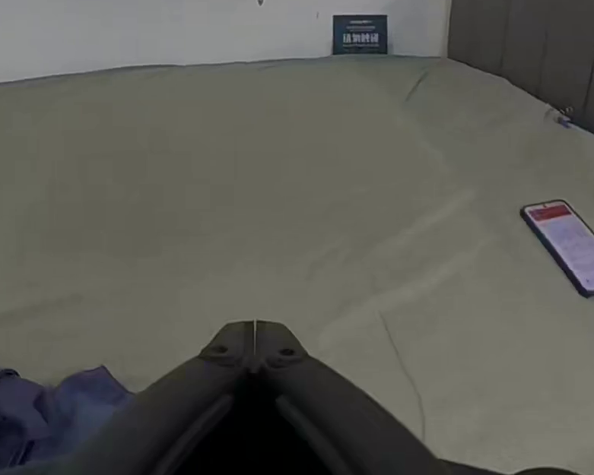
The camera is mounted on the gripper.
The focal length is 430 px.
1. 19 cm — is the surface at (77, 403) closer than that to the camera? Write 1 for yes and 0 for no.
0
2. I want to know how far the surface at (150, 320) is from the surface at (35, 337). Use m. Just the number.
0.12
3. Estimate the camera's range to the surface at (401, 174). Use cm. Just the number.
62
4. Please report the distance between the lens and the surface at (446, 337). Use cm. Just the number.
39
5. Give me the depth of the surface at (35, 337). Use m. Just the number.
0.36
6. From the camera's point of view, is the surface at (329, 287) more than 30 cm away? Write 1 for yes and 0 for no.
1
